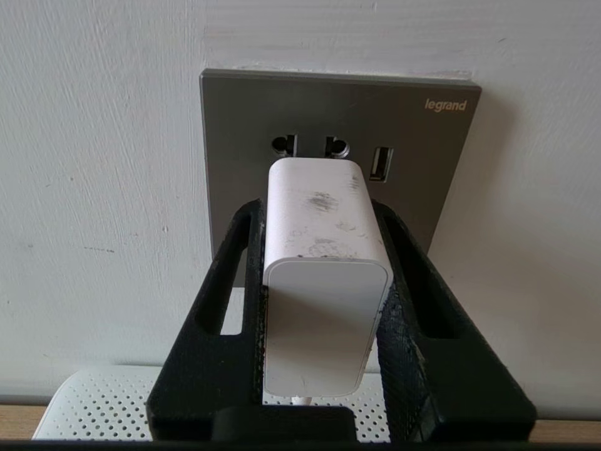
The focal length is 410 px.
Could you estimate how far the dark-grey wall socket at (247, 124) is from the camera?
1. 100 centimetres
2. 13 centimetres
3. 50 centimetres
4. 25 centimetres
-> 2
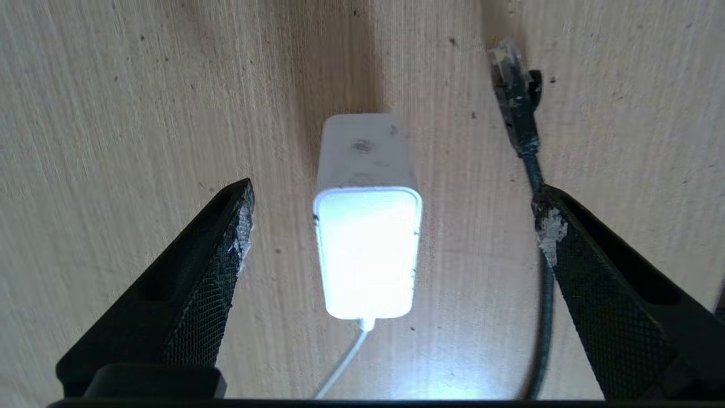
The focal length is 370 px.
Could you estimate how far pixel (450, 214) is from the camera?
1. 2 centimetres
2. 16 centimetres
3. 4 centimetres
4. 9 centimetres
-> 2
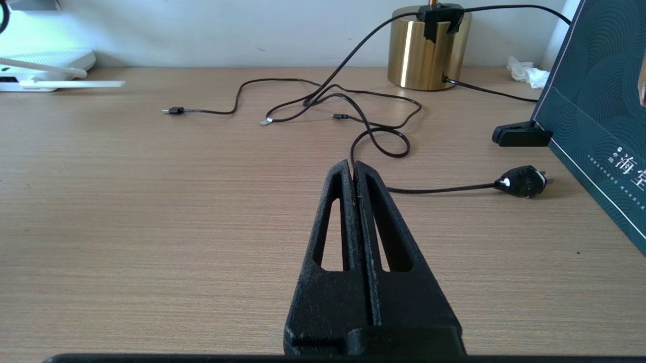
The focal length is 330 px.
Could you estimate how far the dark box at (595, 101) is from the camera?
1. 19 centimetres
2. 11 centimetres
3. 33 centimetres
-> 3
